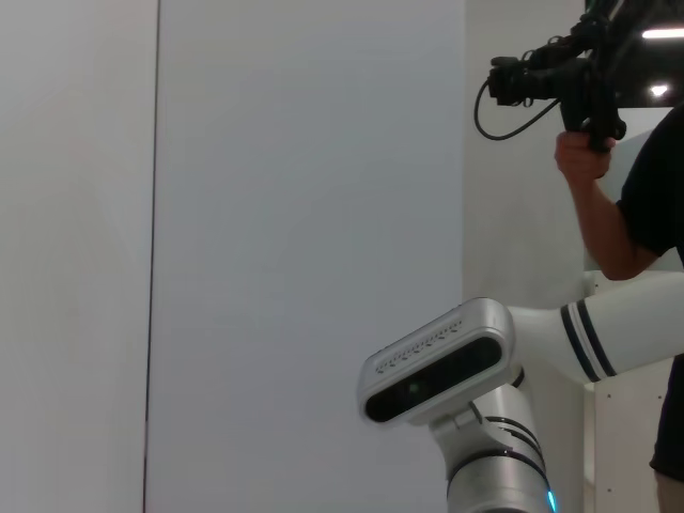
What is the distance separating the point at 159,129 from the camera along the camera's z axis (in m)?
0.818

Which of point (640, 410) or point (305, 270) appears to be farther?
point (640, 410)

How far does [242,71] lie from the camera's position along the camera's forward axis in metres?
0.817

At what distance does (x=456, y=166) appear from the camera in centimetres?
80.5

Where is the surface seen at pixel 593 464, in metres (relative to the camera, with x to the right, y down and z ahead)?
(0.699, 0.555, 1.778)

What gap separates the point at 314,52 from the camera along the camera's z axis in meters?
0.814

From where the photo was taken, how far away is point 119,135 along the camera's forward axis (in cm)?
73.5

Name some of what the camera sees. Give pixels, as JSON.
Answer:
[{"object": "person", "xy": [642, 214]}]

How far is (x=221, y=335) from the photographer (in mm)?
813

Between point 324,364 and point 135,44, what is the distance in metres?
0.444

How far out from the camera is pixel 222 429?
0.809 metres

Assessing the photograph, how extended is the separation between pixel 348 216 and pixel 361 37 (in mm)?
222

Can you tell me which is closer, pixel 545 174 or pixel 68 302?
pixel 68 302

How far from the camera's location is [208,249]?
0.816 metres

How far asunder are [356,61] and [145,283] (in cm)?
38.0

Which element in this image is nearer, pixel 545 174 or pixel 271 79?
pixel 271 79

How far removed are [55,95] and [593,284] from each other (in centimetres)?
147.2

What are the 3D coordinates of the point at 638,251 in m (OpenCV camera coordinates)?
(0.477, -0.012, 1.032)
